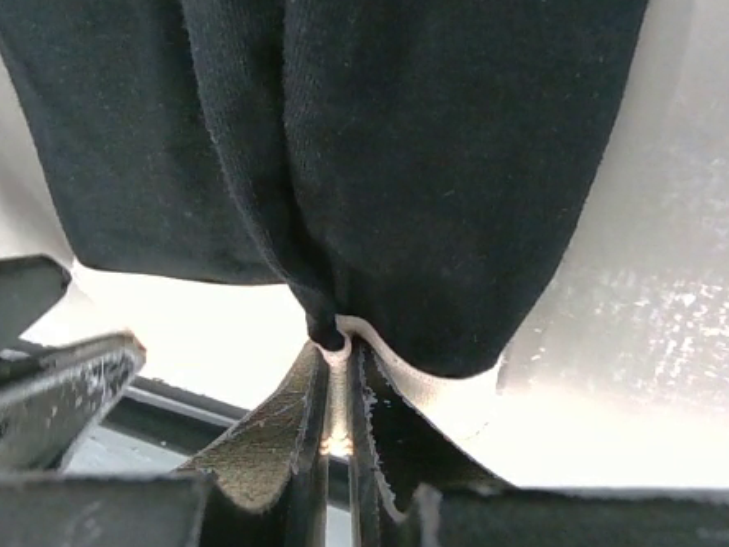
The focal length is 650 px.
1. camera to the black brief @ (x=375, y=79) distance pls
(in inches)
4.2 inches
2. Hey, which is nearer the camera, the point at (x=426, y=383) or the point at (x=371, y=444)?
the point at (x=371, y=444)
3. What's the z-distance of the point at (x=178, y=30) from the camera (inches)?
4.4 inches
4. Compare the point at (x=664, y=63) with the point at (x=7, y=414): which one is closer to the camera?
the point at (x=664, y=63)
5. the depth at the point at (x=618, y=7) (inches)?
3.5 inches
